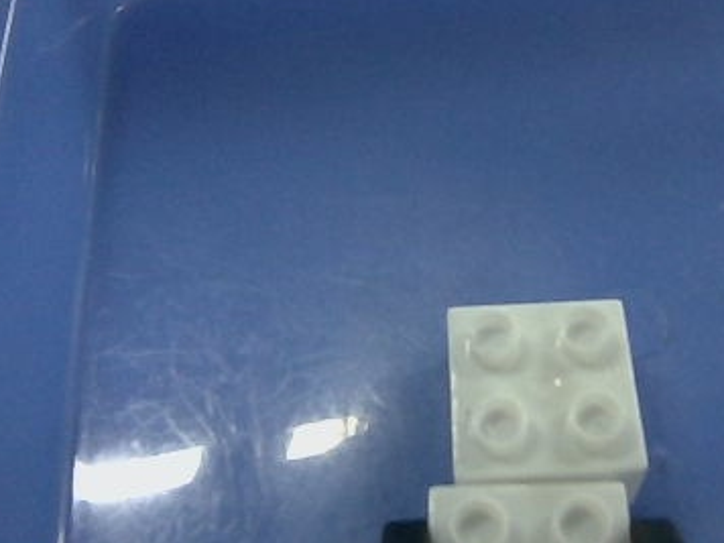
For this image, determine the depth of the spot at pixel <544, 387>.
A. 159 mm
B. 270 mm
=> A
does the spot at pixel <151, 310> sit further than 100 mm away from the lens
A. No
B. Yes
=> B
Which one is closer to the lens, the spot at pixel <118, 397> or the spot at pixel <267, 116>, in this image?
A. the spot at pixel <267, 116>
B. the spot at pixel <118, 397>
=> B
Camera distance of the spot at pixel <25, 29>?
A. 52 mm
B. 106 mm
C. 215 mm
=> C
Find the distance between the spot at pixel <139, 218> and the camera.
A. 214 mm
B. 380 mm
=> A
